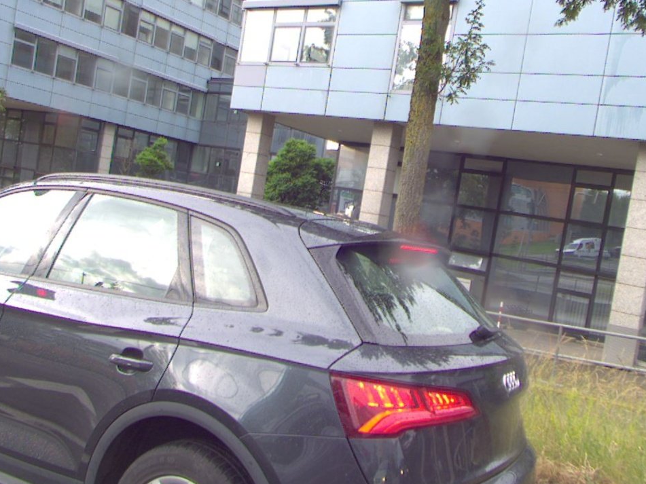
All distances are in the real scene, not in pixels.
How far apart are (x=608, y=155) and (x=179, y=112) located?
3641 centimetres

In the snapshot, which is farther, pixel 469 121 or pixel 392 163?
pixel 392 163

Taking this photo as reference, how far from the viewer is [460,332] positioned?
2893mm

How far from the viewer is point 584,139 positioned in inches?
682

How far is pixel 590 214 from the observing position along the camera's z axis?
26189mm

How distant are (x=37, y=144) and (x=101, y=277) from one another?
1559 inches

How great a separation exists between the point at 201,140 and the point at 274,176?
16118mm

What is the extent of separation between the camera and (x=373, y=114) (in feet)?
65.2

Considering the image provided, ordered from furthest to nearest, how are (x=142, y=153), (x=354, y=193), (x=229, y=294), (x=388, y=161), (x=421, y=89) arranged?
(x=142, y=153) > (x=354, y=193) > (x=388, y=161) > (x=421, y=89) > (x=229, y=294)

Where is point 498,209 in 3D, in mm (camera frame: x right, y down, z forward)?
(7621, -1357, 29261)

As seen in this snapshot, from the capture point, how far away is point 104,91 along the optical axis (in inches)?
1479

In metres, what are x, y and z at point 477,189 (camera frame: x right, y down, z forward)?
(6.17, -2.03, 26.81)

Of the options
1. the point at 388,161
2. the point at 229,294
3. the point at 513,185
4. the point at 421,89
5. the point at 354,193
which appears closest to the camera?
the point at 229,294

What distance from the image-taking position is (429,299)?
3.27 metres

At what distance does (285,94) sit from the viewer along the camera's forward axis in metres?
21.7

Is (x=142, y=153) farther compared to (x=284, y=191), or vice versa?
(x=142, y=153)

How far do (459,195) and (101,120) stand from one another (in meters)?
22.2

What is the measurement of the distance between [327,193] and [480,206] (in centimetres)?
795

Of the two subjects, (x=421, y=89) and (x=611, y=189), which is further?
(x=611, y=189)

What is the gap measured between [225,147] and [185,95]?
4052 mm

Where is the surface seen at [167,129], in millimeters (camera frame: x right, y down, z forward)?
(-9771, -6777, 41897)

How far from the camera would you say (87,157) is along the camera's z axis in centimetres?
3780

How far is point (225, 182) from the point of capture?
142 feet
